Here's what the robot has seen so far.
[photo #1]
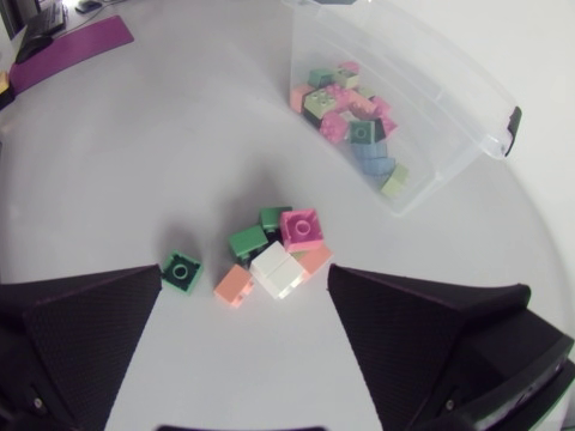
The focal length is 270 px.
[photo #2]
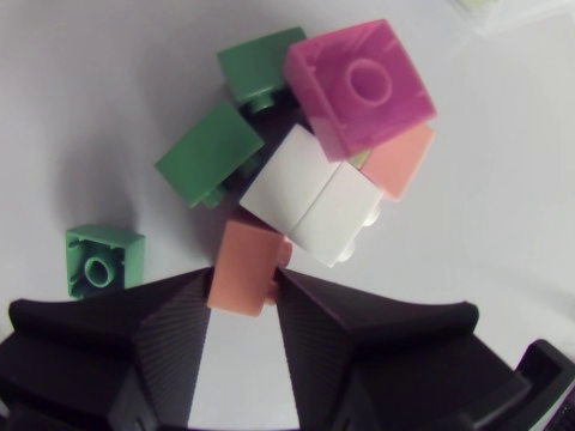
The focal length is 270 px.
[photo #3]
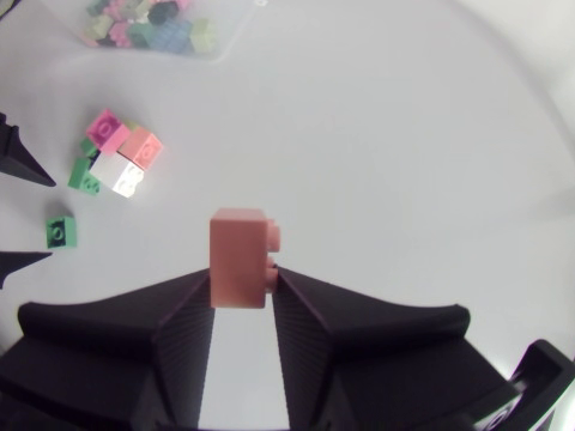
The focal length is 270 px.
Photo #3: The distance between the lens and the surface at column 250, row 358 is 8.7 inches.
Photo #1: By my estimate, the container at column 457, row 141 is 7.7 inches from the camera.
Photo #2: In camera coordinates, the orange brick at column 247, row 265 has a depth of 3.5 inches.
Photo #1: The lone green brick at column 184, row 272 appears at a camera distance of 9.2 inches.
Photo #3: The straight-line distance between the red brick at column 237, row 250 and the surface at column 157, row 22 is 10.5 inches.
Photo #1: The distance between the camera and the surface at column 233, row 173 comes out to 12.3 inches.
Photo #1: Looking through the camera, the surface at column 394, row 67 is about 7.7 inches away.
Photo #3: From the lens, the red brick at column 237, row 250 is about 3.3 inches away.
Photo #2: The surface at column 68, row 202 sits 4.0 inches from the camera.
